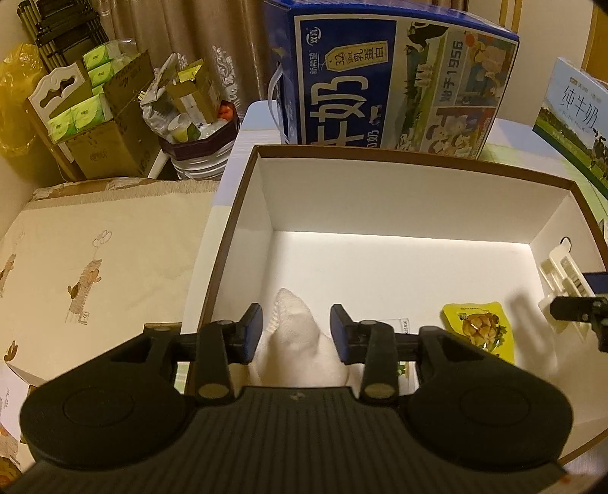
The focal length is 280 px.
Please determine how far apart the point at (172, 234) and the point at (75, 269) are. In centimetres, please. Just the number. 34.8
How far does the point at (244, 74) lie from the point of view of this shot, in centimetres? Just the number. 125.1
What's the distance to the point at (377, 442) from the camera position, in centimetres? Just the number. 4.4
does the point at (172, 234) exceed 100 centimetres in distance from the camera no
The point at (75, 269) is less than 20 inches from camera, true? no
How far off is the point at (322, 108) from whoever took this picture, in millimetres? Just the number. 234
